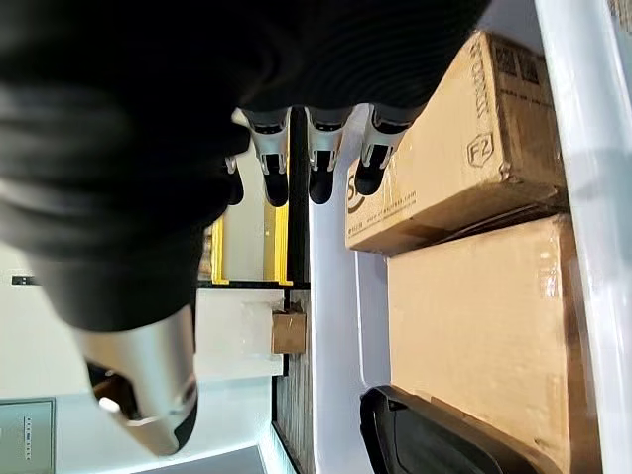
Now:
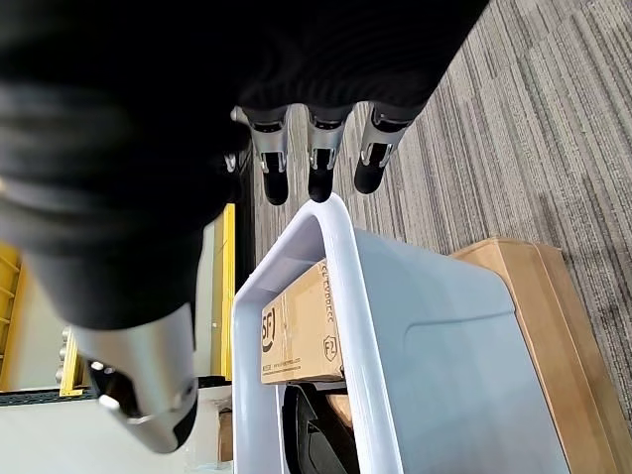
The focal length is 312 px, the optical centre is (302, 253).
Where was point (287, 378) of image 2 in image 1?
[389, 225]
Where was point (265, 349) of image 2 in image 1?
[352, 210]
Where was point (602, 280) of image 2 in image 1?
out of view
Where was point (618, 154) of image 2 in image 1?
out of view
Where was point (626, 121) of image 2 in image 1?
out of view
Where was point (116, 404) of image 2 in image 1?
on the gripper
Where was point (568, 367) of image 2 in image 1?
out of view
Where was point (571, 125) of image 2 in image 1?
out of view
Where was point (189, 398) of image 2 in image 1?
on the gripper
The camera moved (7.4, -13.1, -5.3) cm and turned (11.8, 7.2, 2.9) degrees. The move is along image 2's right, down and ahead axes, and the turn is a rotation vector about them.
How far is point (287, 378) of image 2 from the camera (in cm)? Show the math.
Same point in image 1: (389, 225)
Lens distortion: small
Corrected for the turn = (389, 225) rotated by (-11.8, -7.2, -2.9) degrees = (348, 286)
Parallax in y = 286 - 378 = -92 px
Pixels from centre = 286 - 253 = 33 px
Depth = (focal length * move down - pixels from centre * move ahead) / parallax = (312 * (-13.1) - 33 * (-5.3)) / (-92) = (-4087.2 - (-174.9)) / (-92) = -3912.3 / (-92) = 42.5 cm
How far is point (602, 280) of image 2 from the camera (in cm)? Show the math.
Same point in image 1: out of view, so can't triangulate
Estimated depth ~ 43.1 cm
